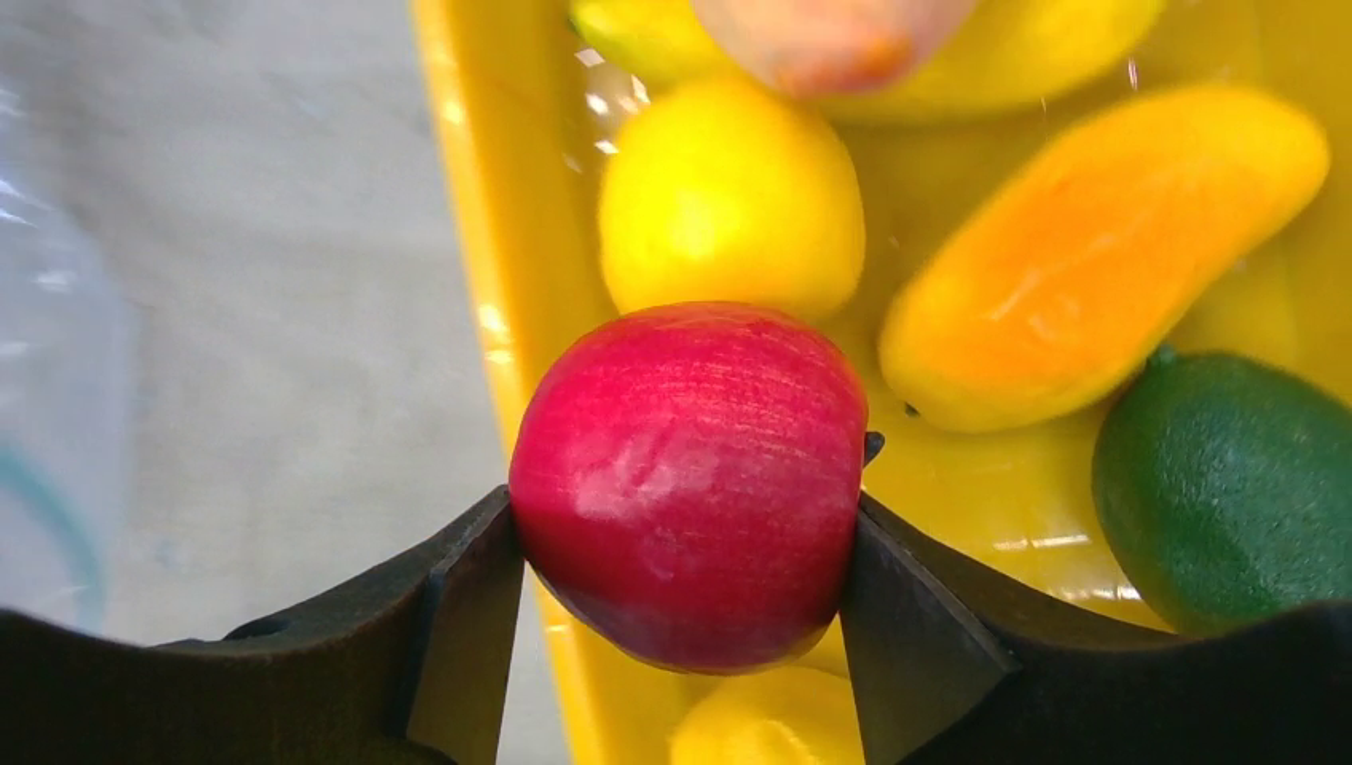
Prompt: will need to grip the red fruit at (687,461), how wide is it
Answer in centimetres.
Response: 6.3 cm

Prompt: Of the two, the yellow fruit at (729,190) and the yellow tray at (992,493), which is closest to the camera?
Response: the yellow fruit

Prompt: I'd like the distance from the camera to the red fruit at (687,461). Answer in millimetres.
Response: 114 mm

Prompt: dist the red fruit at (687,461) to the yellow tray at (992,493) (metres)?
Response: 0.156 m

